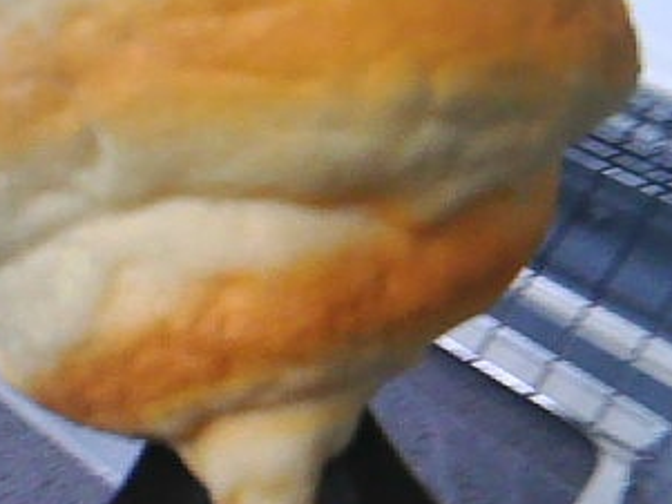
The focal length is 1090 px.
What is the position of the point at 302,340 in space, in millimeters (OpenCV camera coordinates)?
(-2, 6, 80)

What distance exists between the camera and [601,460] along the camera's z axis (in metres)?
0.420

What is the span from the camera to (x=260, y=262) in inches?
3.11

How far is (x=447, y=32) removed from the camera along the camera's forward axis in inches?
3.10

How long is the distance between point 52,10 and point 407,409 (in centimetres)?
40.6

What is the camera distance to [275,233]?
7.9cm

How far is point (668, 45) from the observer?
0.309 m

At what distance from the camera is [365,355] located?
0.085 m

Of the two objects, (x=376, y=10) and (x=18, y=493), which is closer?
(x=376, y=10)

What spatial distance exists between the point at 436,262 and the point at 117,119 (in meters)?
0.027

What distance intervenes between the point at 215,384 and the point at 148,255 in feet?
0.035

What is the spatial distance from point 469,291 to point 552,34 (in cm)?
2.1

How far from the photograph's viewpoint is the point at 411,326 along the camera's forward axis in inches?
3.40

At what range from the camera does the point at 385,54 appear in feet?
0.252

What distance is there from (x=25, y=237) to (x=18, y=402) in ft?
1.380

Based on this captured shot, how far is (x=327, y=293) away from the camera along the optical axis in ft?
0.263

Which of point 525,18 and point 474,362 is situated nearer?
point 525,18

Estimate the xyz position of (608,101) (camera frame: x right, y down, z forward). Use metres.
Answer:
(0.023, -0.013, 0.095)

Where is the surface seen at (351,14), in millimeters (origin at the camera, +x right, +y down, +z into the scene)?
(1, -17, 76)

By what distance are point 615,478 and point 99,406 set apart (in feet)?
1.174
